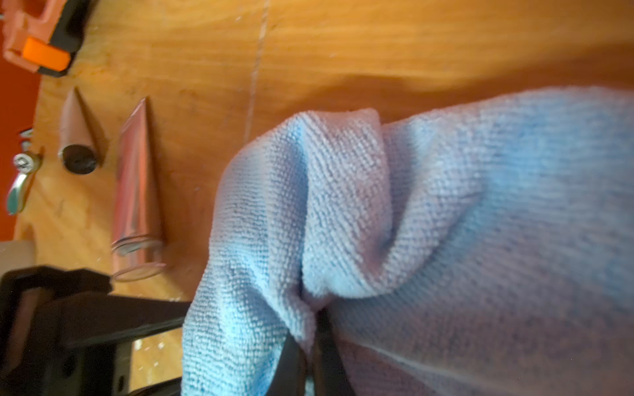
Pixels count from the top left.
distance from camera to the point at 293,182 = 87 mm
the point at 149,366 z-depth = 194 mm
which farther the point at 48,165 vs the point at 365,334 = the point at 48,165
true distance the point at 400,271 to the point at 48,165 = 558 mm
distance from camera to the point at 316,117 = 88 mm
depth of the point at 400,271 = 76 mm
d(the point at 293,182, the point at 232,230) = 37 mm
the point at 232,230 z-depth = 100 mm
